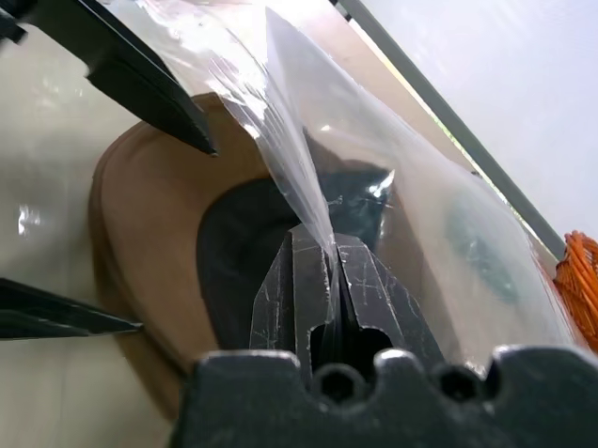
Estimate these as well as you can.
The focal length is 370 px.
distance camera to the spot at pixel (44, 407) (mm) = 122
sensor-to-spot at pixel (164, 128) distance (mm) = 156
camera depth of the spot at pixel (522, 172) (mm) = 702
